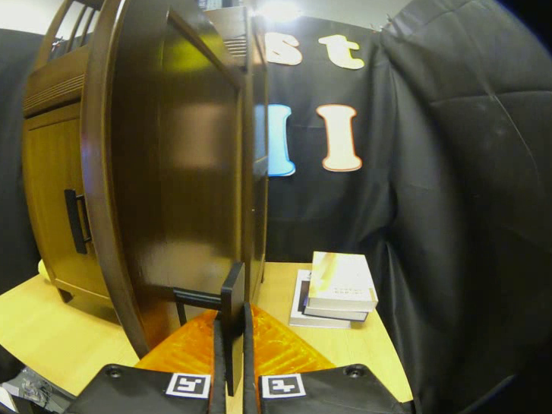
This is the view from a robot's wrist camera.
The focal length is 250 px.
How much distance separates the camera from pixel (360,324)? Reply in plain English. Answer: Pixel (360,324) appears at a camera distance of 46.5 cm.
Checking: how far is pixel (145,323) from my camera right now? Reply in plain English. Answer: Along the camera's viewing axis, pixel (145,323) is 9.9 cm out.
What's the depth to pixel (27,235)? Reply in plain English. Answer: From where the picture was taken, pixel (27,235) is about 61.4 cm away.
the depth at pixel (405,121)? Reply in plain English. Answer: Seen from the camera, pixel (405,121) lies at a depth of 76.0 cm.
